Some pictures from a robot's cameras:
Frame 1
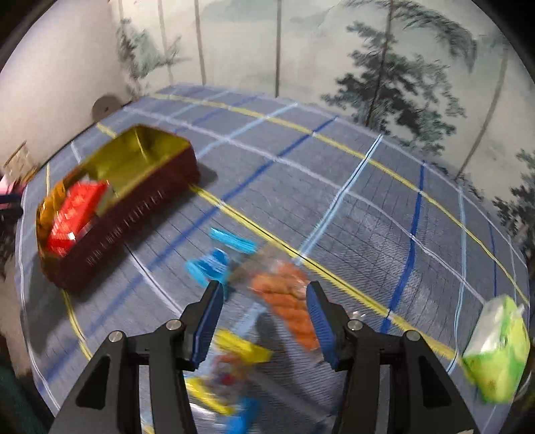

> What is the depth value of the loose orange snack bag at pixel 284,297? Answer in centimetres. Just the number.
15.1
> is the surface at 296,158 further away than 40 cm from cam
nope
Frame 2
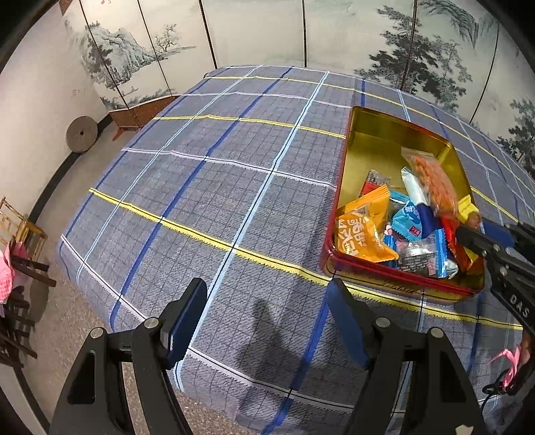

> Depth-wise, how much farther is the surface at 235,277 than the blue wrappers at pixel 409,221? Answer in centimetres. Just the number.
4.0
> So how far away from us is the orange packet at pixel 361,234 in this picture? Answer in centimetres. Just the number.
15.0
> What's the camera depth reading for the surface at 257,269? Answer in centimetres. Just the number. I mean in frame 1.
16.5
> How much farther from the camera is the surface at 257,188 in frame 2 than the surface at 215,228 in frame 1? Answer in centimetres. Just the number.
3.6
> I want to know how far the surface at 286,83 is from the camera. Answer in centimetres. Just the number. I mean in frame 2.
39.2
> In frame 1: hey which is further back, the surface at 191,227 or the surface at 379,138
surface at 379,138
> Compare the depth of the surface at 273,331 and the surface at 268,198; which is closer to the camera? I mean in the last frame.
surface at 273,331
